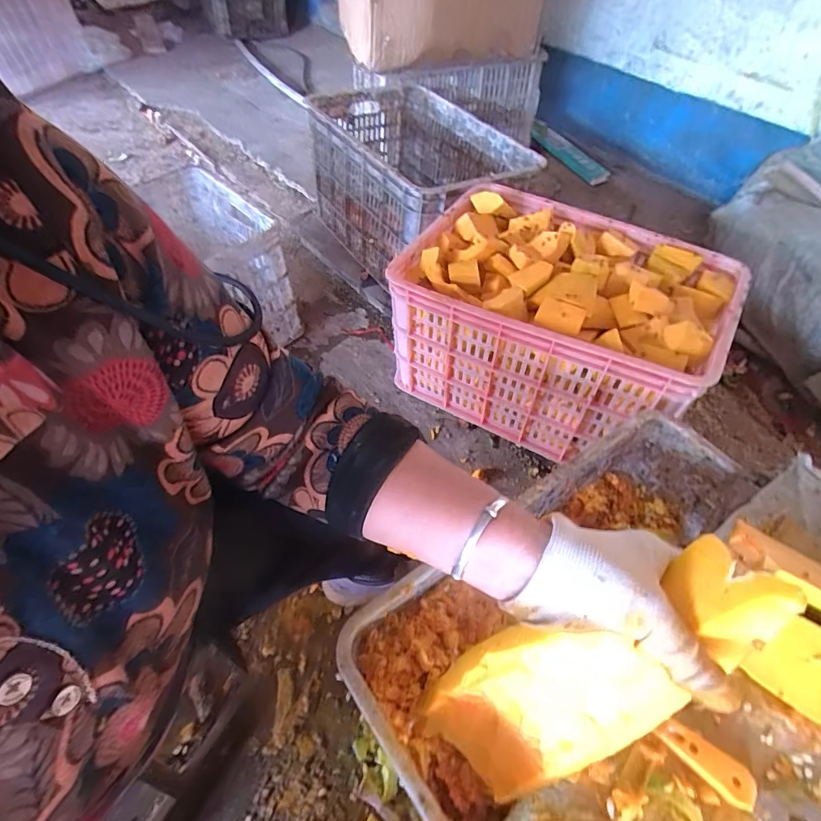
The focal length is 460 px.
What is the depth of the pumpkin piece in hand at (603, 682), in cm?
28.8
